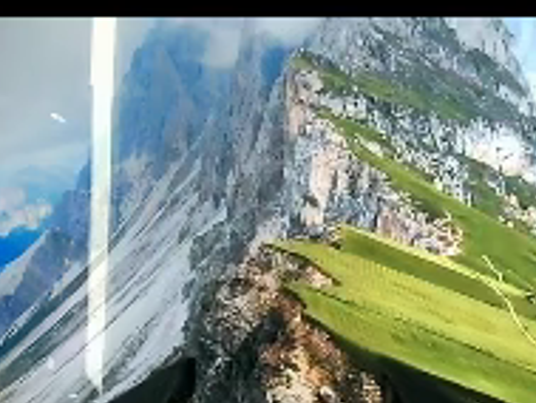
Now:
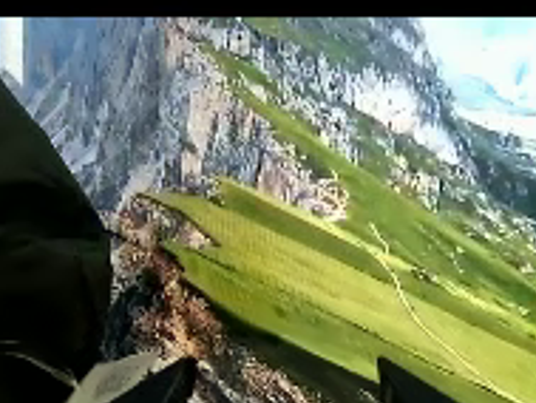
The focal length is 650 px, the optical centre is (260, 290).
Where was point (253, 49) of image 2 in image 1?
[369, 113]
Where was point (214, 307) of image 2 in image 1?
[334, 338]
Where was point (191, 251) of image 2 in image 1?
[313, 290]
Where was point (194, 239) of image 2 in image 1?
[316, 280]
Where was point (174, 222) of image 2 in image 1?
[297, 267]
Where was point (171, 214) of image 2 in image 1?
[295, 259]
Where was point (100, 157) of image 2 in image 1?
[229, 216]
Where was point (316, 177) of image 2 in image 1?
[431, 219]
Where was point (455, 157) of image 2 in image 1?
out of view
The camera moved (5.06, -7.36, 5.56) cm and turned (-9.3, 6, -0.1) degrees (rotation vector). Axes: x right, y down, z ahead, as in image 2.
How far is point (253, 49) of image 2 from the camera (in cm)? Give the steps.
Same point in image 1: (369, 113)
Lens distortion: small
Corrected for the turn = (369, 113) rotated by (9.3, -6, 0.1) degrees = (305, -4)
Parallax in y = -4 - 49 = -53 px
Pixels from centre = -4 - 290 = -294 px
Depth = (focal length × move down - pixels from centre × move ahead) / parallax = (650 × (-7.36) - (-294) × 5.56) / (-53) = (-4784 - (-1634.64)) / (-53) = -3149.36 / (-53) = 59.4 cm
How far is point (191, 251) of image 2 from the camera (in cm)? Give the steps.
Same point in image 1: (313, 290)
Lens distortion: small
Corrected for the turn = (313, 290) rotated by (9.3, -6, 0.1) degrees = (245, 184)
Parallax in y = 184 - 251 = -67 px
Pixels from centre = 184 - 290 = -106 px
Depth = (focal length × move down - pixels from centre × move ahead) / parallax = (650 × (-7.36) - (-106) × 5.56) / (-67) = (-4784 - (-589.36)) / (-67) = -4194.64 / (-67) = 62.6 cm
